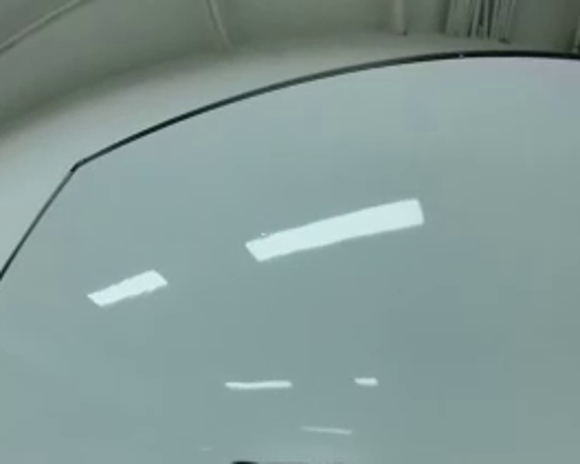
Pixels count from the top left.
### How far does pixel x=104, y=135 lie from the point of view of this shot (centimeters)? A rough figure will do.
Roughly 119 cm.

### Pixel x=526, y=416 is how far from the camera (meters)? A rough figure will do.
Around 0.11 m.

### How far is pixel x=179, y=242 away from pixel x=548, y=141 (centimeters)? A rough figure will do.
I'd say 30 cm.

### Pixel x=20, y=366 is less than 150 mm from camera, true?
No.

